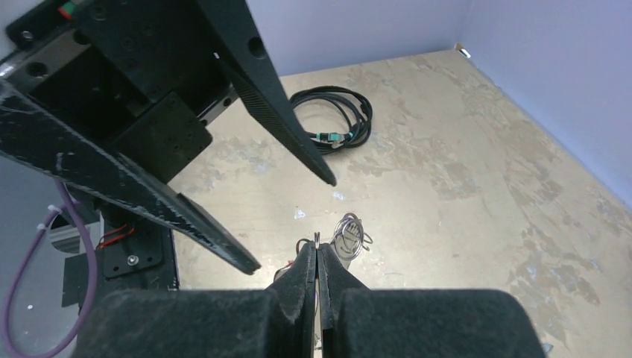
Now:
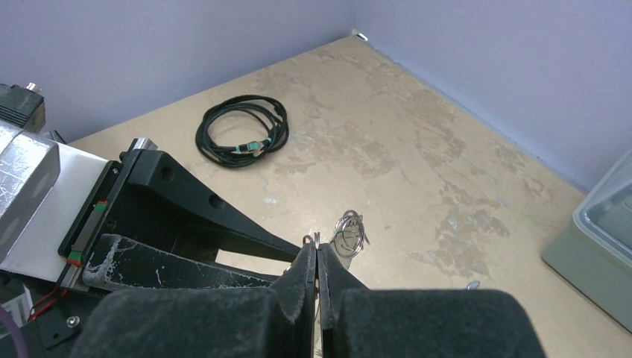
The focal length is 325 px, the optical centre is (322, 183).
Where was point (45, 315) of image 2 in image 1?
[111, 246]
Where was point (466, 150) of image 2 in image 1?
[562, 195]
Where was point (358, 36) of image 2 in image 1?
[460, 51]
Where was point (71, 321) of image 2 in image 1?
[132, 260]
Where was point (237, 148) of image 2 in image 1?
[317, 136]
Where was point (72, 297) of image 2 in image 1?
[136, 237]
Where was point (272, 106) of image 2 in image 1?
[359, 102]
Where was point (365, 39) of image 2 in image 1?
[467, 56]
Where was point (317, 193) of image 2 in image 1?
[387, 200]
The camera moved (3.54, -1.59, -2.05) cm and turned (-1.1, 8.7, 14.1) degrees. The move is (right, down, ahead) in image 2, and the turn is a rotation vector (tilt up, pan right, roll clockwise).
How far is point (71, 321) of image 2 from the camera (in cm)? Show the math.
In image 1: (132, 260)
Lens distortion: small
Corrected for the turn = (132, 260) rotated by (1.1, -8.7, -14.1) degrees = (88, 316)
Parallax in x = 88 - 71 = 17 px
Pixels from centre = 88 - 322 = -234 px
Depth = (focal length × move right - pixels from centre × move ahead) / parallax = (325 × 3.54 - (-234) × (-2.05)) / 17 = (1150.5 - 479.7) / 17 = 670.8 / 17 = 39.5 cm
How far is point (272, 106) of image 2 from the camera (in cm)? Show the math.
In image 1: (359, 102)
Lens distortion: small
Corrected for the turn = (359, 102) rotated by (1.1, -8.7, -14.1) degrees = (288, 95)
Parallax in x = 288 - 272 = 16 px
Pixels from centre = 288 - 322 = -34 px
Depth = (focal length × move right - pixels from centre × move ahead) / parallax = (325 × 3.54 - (-34) × (-2.05)) / 16 = (1150.5 - 69.7) / 16 = 1080.8 / 16 = 67.5 cm
